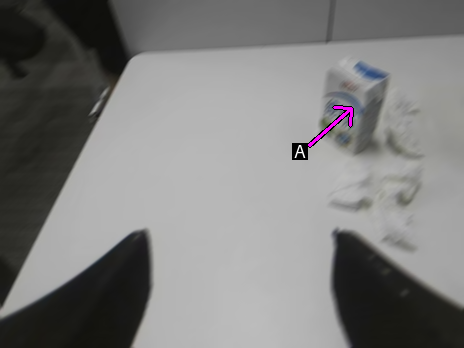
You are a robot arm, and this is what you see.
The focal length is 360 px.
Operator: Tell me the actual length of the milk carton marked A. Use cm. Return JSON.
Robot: {"answer_cm": 11.3}
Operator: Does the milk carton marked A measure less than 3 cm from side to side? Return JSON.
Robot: {"answer": false}
